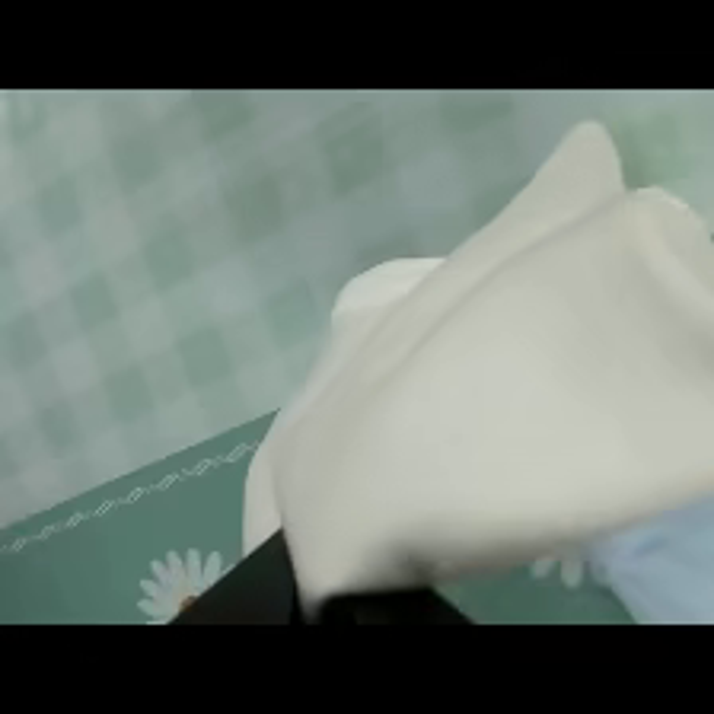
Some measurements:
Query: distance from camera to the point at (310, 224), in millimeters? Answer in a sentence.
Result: The point at (310, 224) sits about 538 mm away.
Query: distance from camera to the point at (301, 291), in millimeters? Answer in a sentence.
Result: The point at (301, 291) sits about 551 mm away.
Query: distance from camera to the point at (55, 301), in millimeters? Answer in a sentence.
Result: The point at (55, 301) sits about 629 mm away.
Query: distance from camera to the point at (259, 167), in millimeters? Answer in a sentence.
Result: The point at (259, 167) sits about 541 mm away.
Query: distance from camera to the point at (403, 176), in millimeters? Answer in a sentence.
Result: The point at (403, 176) sits about 507 mm away.
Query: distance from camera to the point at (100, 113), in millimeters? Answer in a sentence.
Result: The point at (100, 113) sits about 576 mm away.
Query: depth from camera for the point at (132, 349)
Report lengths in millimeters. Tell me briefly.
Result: Looks like 613 mm.
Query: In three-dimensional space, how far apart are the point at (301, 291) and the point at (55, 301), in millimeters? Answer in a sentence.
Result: I get 226 mm.
